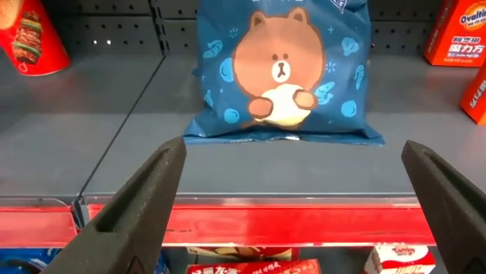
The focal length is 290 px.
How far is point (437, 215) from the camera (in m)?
0.098
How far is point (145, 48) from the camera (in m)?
0.448
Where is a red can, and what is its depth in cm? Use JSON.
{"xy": [31, 44], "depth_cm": 37.9}
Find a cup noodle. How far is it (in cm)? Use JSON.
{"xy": [399, 265], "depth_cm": 51.2}
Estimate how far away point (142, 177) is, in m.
0.096
